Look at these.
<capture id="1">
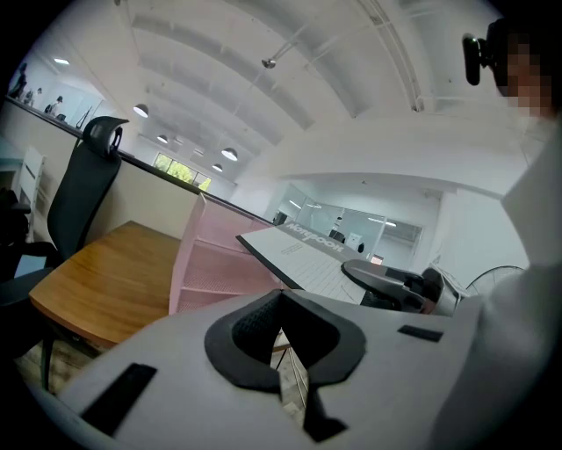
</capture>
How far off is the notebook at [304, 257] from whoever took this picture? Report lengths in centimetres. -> 18 cm
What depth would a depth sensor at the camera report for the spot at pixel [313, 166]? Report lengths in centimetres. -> 239 cm
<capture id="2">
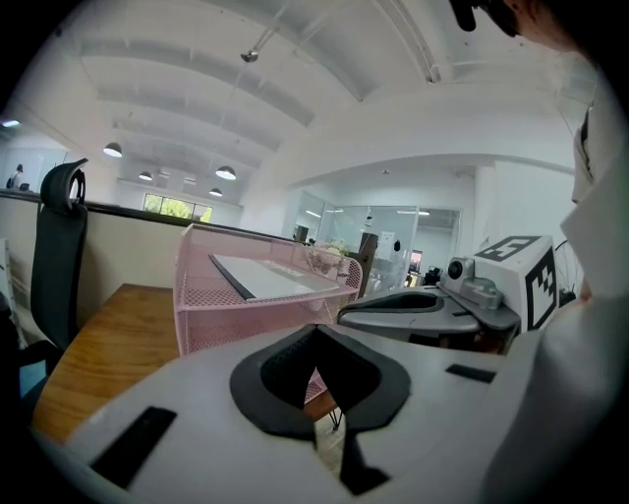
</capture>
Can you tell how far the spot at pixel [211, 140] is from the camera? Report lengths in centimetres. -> 299 cm
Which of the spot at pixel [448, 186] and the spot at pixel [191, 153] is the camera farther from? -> the spot at pixel [191, 153]
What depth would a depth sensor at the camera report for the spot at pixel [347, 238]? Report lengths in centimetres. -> 407 cm
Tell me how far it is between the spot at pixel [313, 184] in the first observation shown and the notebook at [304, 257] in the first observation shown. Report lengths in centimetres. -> 428 cm
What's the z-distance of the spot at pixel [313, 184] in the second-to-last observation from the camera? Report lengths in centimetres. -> 413 cm
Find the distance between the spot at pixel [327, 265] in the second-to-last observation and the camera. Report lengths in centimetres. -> 16 cm
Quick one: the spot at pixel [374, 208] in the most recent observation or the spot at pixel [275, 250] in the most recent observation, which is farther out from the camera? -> the spot at pixel [374, 208] in the most recent observation
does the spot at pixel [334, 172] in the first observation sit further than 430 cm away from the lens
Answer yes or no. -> no
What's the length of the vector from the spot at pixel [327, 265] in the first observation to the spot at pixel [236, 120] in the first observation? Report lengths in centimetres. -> 475 cm
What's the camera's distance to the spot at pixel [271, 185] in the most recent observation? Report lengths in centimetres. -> 361 cm
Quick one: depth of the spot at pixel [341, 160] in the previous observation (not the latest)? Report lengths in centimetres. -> 193 cm
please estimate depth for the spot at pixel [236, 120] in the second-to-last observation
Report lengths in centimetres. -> 334 cm
